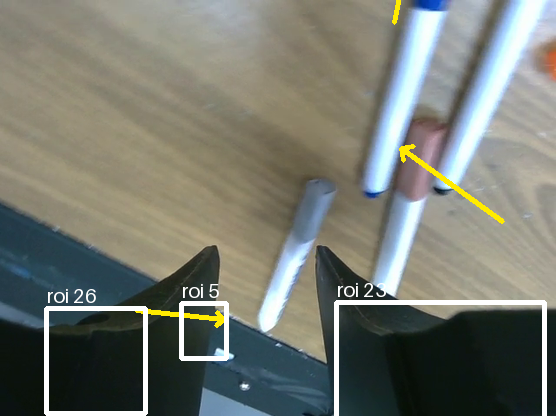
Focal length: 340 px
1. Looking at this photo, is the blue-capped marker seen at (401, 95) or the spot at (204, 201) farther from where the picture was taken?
Looks like the spot at (204, 201).
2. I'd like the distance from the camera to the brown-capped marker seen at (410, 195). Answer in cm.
Depth: 13.7 cm.
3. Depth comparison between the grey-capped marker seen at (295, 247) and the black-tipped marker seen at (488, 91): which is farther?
The grey-capped marker is deeper.
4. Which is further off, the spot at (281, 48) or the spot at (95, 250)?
My answer is the spot at (95, 250).
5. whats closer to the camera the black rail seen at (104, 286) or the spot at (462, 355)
Closer: the spot at (462, 355)
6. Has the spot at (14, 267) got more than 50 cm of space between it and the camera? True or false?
False
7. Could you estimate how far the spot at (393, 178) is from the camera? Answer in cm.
14.2 cm from the camera.
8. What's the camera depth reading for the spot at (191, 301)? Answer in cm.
The camera is 10.2 cm from the spot at (191, 301).
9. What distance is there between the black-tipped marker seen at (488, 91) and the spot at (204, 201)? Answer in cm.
Best guess: 12.7 cm.
